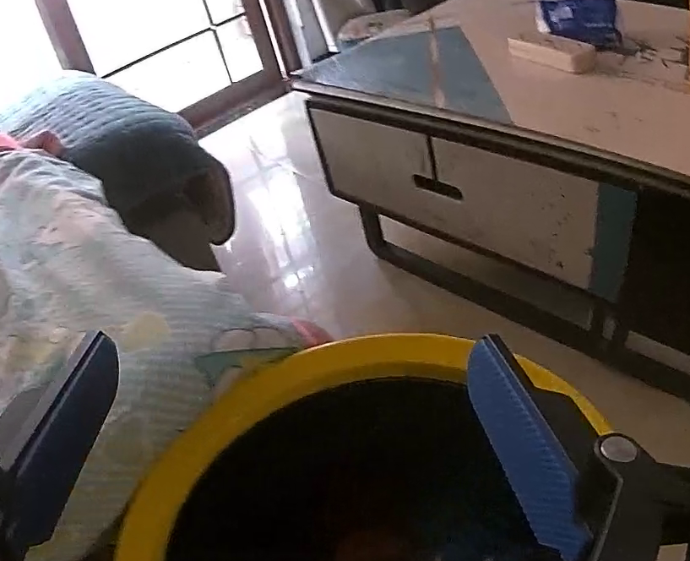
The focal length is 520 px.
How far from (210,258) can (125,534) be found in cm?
82.0

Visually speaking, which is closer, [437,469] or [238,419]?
[238,419]

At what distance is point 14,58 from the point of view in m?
1.443

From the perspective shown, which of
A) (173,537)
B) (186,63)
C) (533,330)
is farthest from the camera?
(186,63)

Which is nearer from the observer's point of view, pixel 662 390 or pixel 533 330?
pixel 662 390

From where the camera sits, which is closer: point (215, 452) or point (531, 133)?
point (215, 452)

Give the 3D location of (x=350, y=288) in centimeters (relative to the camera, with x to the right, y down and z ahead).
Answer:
(1.1, 1.8, 115.0)

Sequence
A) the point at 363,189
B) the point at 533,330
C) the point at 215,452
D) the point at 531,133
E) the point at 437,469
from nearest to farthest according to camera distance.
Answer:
the point at 215,452
the point at 437,469
the point at 531,133
the point at 533,330
the point at 363,189

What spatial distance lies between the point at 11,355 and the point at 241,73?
2025 mm

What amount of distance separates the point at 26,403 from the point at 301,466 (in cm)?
27.9

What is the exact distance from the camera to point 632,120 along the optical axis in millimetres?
594

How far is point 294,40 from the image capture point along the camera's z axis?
2.020 metres

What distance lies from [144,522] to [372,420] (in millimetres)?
156

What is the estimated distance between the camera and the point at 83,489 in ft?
0.761

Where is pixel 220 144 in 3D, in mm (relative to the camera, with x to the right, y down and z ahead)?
(-470, -511, 1869)

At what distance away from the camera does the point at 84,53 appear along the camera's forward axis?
154.9cm

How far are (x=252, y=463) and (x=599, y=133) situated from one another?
21.94 inches

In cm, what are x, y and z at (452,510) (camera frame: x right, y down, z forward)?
(8.4, 17.7, 36.4)

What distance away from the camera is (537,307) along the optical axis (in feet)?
3.031

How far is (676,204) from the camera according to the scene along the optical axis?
1.697ft

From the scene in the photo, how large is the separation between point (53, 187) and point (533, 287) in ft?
2.699

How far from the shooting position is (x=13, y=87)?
1.484 meters

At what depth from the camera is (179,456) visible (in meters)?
0.284
